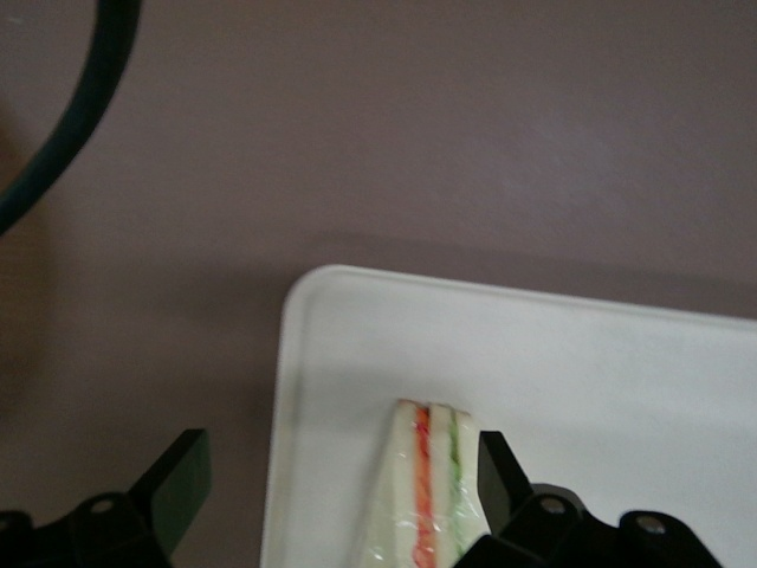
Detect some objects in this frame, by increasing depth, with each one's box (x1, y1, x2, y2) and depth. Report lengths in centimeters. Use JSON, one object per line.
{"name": "wrapped sandwich", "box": [357, 400, 489, 568], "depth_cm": 23.6}
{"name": "white tray", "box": [261, 266, 757, 568], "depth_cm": 27.3}

